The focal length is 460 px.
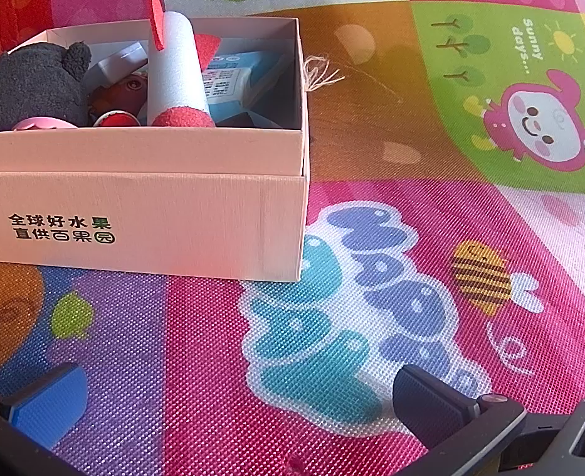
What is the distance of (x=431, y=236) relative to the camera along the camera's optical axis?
233 mm

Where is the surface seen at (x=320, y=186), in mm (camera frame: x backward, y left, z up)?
(-264, -16, 29)

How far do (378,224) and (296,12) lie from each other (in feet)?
0.69

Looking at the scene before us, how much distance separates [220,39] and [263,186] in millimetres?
181

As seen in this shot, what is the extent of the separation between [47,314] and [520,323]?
200 millimetres

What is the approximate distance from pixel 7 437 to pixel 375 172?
25.1cm

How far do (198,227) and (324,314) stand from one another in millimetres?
60

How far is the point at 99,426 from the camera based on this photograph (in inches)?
5.28

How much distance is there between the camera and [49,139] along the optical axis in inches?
6.12

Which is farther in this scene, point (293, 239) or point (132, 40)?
point (132, 40)

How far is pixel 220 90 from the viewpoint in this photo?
249mm

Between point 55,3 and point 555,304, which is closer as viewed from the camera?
point 555,304

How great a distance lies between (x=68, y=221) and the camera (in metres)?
0.18

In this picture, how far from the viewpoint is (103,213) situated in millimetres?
174

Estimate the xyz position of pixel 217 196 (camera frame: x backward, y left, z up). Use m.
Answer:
(-0.170, 0.027, 0.015)

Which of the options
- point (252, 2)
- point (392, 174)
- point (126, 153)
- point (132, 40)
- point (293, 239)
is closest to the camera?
point (126, 153)

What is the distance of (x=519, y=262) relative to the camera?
0.22 metres

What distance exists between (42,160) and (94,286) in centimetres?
5.8

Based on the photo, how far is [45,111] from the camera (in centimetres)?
21.4

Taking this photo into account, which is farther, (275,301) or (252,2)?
(252,2)

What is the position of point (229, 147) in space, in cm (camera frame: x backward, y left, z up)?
(-16.0, 2.2, 3.2)

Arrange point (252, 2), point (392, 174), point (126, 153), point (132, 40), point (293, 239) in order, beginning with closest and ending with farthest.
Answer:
point (126, 153) < point (293, 239) < point (392, 174) < point (132, 40) < point (252, 2)

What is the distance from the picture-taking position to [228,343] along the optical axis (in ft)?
0.55
